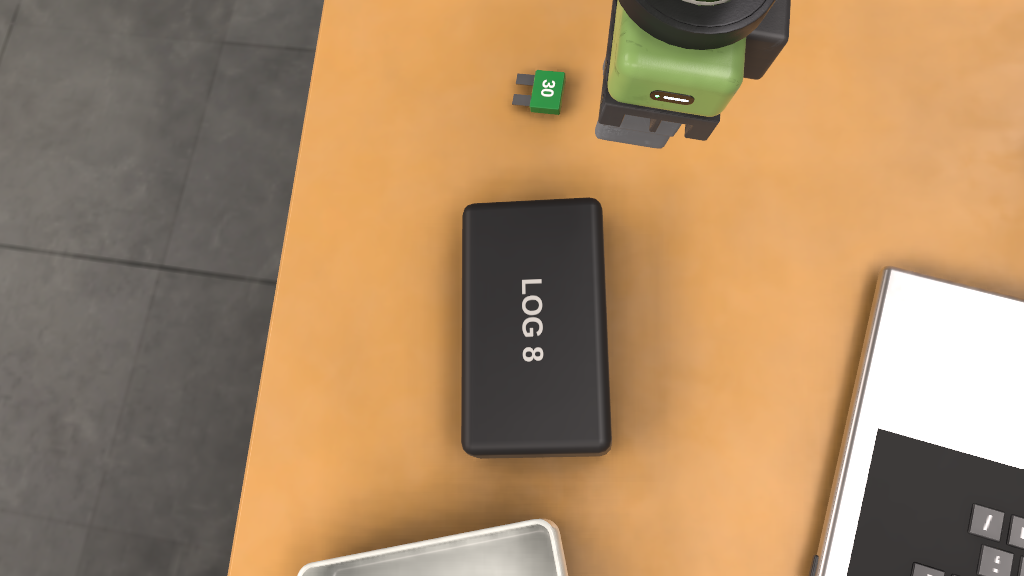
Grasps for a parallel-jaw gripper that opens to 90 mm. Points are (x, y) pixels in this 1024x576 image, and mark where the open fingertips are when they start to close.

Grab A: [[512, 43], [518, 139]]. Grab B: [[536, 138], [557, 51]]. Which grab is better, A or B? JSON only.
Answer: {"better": "B", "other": "slips"}

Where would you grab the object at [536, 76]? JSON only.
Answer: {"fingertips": [[536, 130], [553, 58]]}

